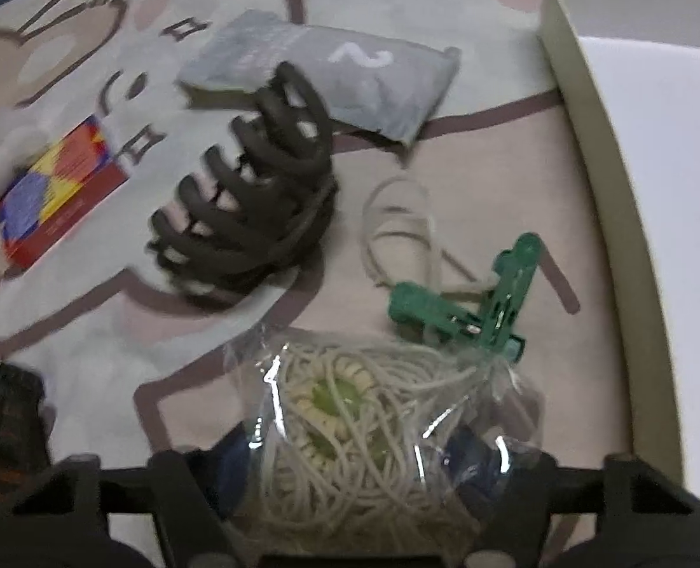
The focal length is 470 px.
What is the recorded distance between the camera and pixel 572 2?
0.198 metres

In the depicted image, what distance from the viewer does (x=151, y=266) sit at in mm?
208

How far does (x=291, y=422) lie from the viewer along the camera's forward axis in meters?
0.116

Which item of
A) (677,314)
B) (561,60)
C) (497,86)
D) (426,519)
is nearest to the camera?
(426,519)

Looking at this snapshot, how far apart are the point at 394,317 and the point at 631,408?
9.6cm

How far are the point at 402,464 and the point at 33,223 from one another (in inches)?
9.43

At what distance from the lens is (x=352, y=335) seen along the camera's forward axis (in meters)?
0.180

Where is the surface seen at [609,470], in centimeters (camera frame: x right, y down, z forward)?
(5.0, 3.5, 7.6)

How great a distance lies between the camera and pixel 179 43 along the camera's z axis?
0.275 metres

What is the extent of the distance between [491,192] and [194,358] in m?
0.143

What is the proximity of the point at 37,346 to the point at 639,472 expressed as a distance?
0.255 metres

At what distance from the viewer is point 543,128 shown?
0.200 metres

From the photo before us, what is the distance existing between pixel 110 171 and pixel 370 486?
0.717ft

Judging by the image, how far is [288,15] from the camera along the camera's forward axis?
0.262 m

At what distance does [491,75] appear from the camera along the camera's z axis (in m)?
0.217

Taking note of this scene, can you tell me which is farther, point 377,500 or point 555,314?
point 555,314

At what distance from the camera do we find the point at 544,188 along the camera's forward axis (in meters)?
0.188

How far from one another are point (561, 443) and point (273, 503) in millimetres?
105

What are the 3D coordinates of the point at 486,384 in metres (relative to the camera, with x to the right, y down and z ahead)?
(0.035, 0.025, 0.115)

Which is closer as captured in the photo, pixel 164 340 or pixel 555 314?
pixel 555 314

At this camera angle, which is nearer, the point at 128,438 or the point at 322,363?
the point at 322,363

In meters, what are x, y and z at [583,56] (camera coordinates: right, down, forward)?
(0.093, -0.093, 0.157)

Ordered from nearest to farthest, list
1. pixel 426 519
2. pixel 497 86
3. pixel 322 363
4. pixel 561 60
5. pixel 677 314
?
pixel 426 519
pixel 322 363
pixel 677 314
pixel 561 60
pixel 497 86
